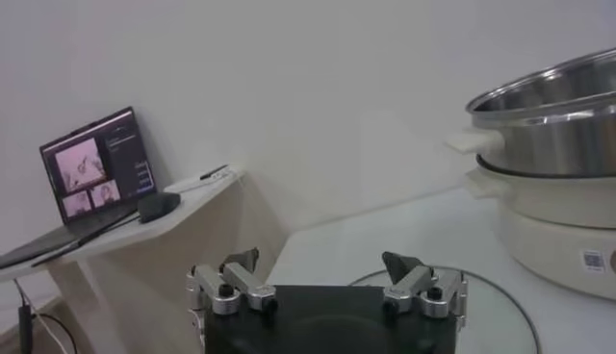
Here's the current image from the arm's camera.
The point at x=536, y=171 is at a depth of 329 mm.
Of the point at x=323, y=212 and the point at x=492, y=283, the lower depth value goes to the point at x=492, y=283.
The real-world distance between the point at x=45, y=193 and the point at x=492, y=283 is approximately 1214 mm.
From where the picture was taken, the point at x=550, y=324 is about 335 mm away.
